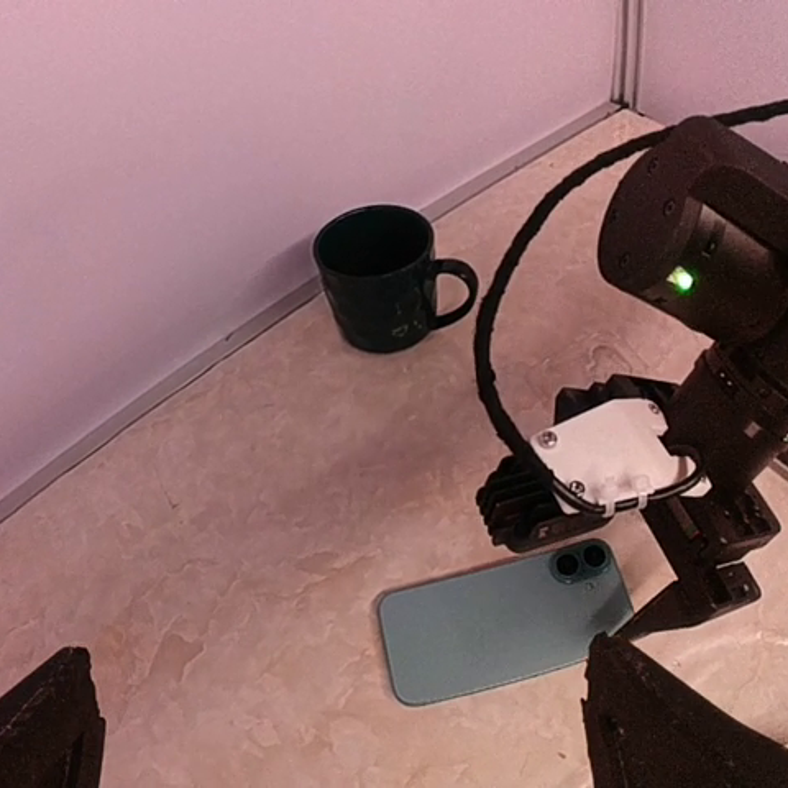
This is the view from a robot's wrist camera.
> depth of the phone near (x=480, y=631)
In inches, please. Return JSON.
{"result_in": 12.3}
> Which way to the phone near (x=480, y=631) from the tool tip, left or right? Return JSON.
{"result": "right"}
